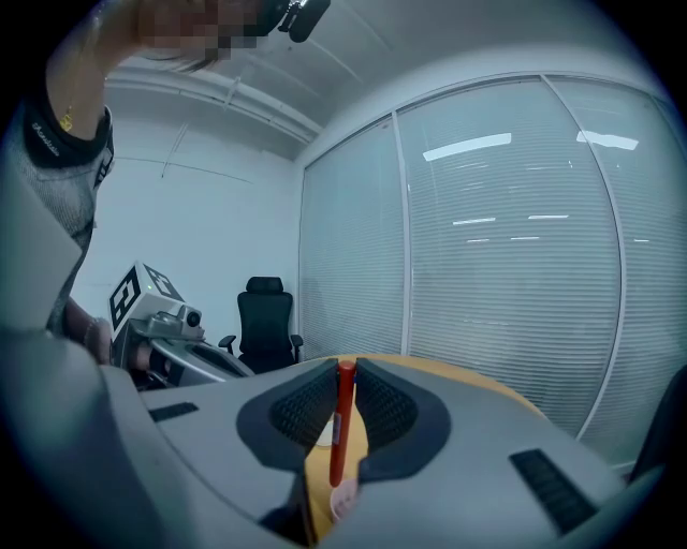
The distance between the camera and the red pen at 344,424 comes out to 94 mm.
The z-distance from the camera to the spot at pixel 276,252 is 1645 mm.
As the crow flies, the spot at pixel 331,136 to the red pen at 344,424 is 1944 mm.
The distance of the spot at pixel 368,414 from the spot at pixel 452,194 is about 978 mm.
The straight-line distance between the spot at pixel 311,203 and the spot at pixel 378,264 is 969 mm.
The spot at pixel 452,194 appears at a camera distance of 711 mm.
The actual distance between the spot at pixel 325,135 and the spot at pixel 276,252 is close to 1361 mm.
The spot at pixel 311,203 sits 1504 mm from the camera.
